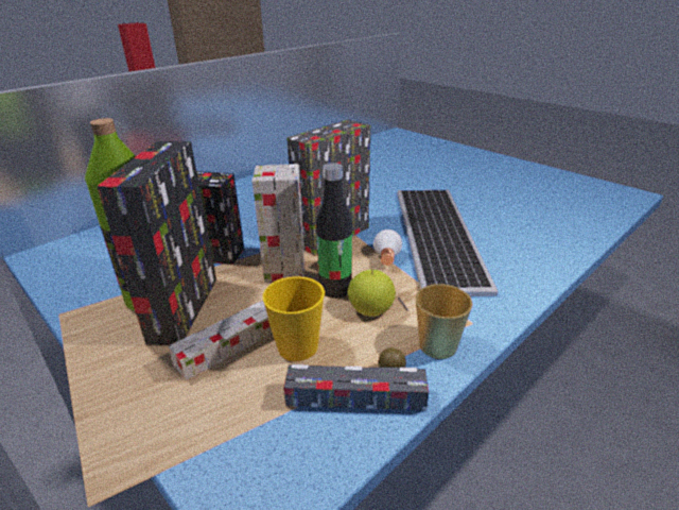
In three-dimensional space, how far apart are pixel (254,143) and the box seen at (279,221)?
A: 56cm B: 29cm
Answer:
A
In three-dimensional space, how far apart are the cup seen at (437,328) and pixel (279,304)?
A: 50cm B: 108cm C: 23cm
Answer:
C
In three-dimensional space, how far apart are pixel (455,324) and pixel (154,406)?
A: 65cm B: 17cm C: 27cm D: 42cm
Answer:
D
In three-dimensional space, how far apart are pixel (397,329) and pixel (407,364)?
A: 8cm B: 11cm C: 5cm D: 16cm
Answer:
A
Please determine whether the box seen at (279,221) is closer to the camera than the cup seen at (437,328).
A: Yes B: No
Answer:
B
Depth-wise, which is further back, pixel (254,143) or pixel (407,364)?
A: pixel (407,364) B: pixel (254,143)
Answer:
B
